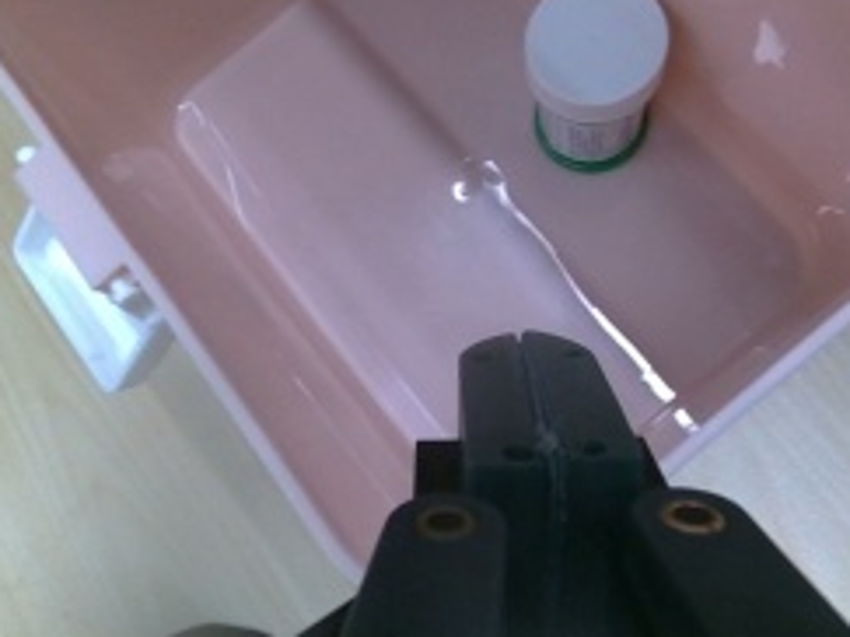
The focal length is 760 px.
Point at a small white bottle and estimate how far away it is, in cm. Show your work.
Pixel: (596, 29)
Edges: (529, 73), (659, 73)
Size in the image = 659 - 529 = 130 px
Physical size: about 3.6 cm
Distance = focal length * physical size / size in the image = 760 * 3.6 / 130 = 21.0 cm
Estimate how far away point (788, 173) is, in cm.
24.4
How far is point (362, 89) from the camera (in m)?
0.280
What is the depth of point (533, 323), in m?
0.259
